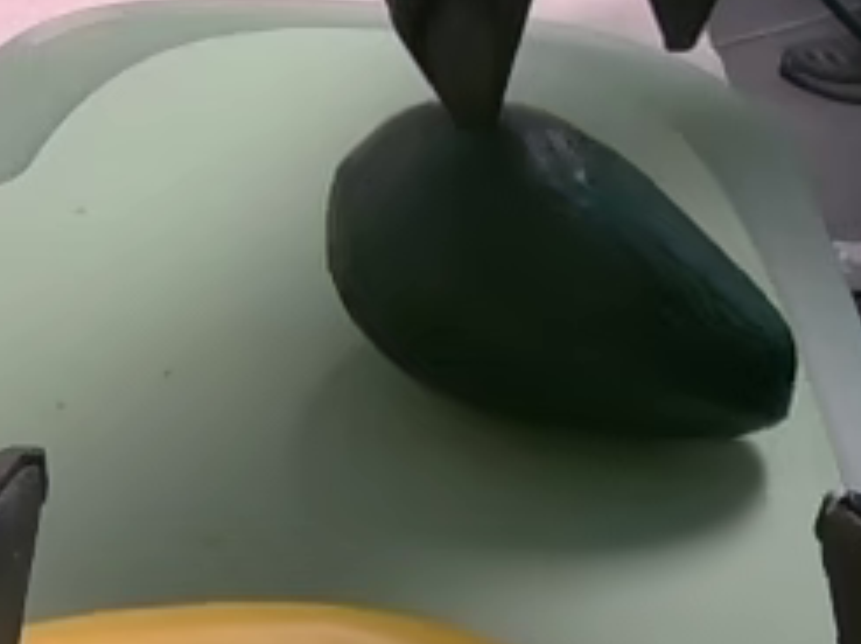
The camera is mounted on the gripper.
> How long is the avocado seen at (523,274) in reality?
10.0 cm
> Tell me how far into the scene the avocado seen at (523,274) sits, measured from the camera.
26.3 cm
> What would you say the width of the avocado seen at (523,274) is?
5.5 cm
